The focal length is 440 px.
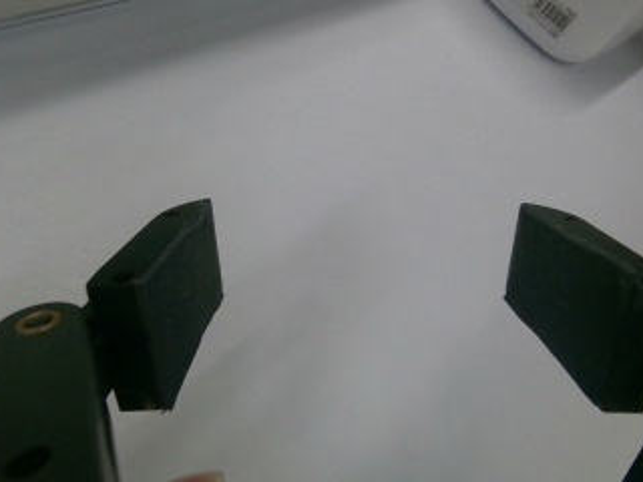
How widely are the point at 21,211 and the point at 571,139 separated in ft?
0.907

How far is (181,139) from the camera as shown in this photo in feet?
0.602

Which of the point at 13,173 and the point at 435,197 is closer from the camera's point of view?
the point at 13,173

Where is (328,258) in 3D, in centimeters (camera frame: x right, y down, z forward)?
(0.3, 0.7, 17.5)

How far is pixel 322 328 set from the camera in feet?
0.527

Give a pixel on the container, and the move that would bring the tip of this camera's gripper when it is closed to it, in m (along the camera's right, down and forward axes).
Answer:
[577,21], offset (0.148, -0.130, 0.151)

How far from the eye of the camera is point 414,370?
0.162 m

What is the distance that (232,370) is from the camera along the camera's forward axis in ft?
0.478

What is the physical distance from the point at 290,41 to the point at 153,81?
0.076 metres

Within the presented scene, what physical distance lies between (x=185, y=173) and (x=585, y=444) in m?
0.190

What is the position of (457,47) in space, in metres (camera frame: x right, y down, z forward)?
(0.084, -0.120, 0.266)

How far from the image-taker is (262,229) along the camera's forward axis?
0.568 ft

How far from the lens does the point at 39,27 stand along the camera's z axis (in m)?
0.192

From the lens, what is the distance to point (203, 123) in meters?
0.190

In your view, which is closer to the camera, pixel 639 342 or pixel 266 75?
pixel 639 342

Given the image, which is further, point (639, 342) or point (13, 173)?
point (13, 173)

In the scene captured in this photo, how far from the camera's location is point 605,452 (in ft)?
0.542

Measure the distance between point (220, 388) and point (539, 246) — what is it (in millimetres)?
105
